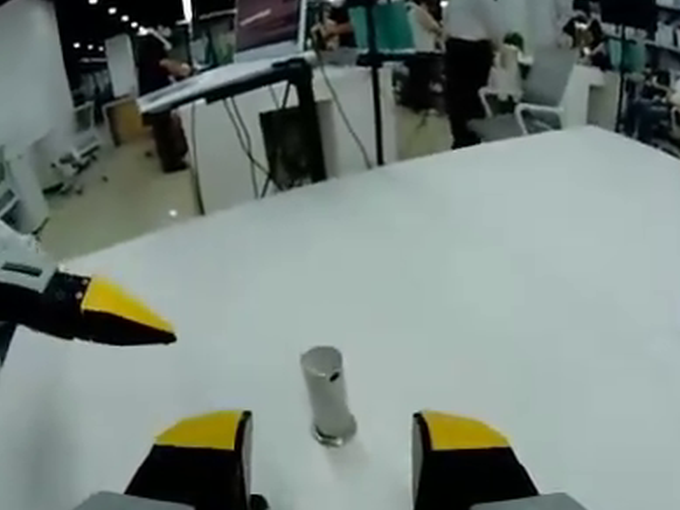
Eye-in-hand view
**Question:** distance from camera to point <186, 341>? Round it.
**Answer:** Around 11 inches.

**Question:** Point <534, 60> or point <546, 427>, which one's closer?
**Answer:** Going with point <546, 427>.

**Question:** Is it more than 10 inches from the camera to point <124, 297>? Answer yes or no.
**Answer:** No.

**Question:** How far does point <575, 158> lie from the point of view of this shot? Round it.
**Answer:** About 21 inches from the camera.

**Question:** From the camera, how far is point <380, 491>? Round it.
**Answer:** 6 inches.

